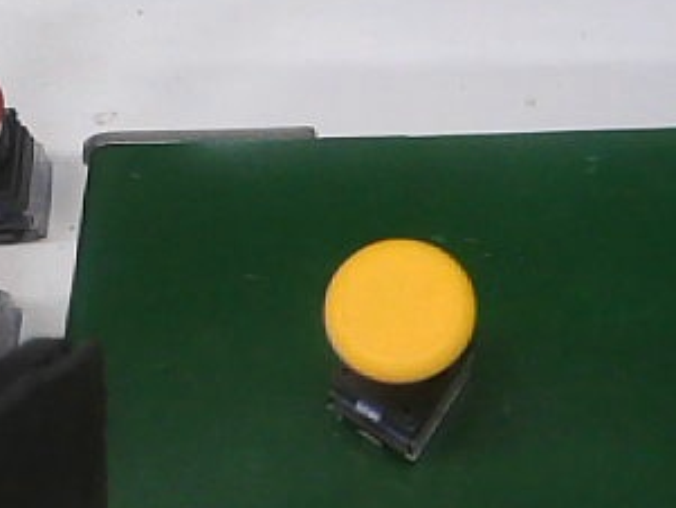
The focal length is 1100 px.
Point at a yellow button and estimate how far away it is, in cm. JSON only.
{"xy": [400, 309], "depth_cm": 29.0}
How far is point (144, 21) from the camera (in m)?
0.489
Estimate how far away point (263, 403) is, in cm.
34.0
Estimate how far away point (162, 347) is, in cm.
34.9
